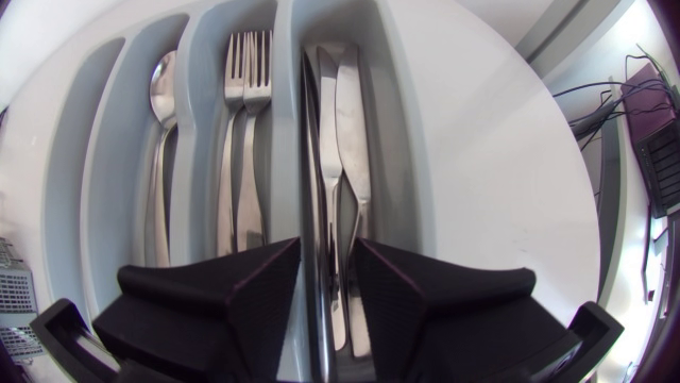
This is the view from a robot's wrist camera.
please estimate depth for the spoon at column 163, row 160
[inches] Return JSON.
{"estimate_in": 5.6}
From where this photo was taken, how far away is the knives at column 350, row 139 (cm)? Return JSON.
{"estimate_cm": 15.3}
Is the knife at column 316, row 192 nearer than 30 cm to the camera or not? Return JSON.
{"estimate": true}
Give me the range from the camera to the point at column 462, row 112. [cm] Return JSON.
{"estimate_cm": 17.4}
